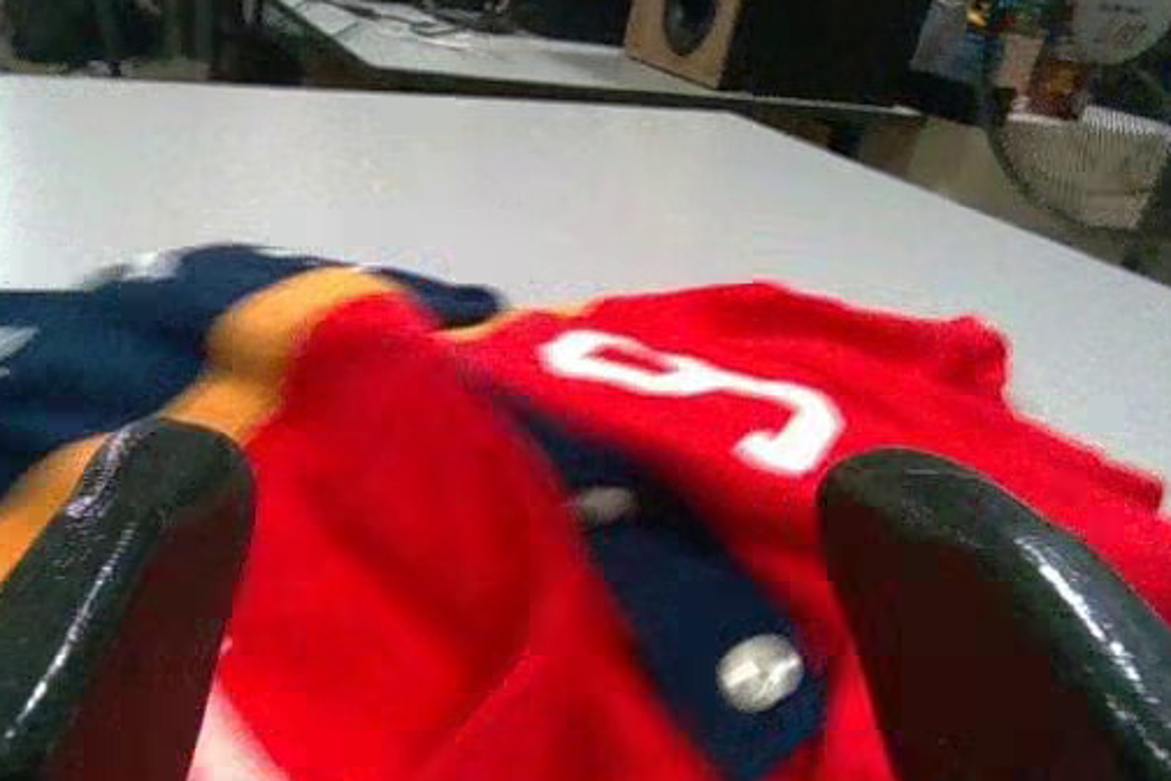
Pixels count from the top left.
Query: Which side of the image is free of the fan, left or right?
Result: Left
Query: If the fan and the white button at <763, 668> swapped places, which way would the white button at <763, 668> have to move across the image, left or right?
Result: Right
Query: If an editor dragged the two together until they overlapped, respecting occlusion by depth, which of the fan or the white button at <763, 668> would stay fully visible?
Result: The white button
